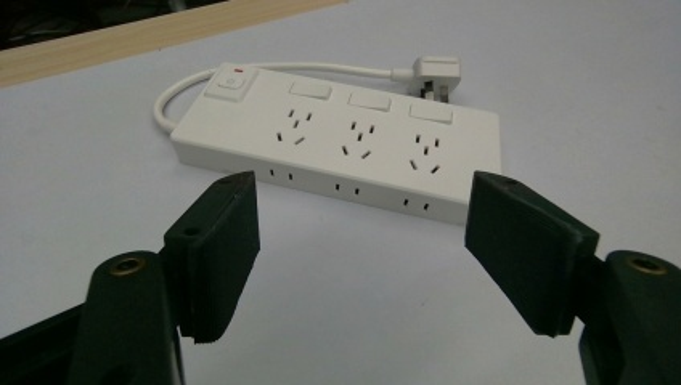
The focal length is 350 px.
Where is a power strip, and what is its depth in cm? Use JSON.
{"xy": [384, 149], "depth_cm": 22.6}
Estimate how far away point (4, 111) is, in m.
0.268
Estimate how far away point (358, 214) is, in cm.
22.6
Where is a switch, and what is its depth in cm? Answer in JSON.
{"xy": [362, 100], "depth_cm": 25.1}
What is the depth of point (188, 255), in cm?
7.0
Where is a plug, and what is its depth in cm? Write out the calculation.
Position in the image: (436, 79)
Edges: (413, 73), (457, 81)
Size in the image = sqrt((457 - 413)^2 + (81 - 73)^2) = 45 px
Actual size: about 3.5 cm
Distance from the camera = focal length * actual size / size in the image = 350 * 3.5 / 45 = 27.2 cm
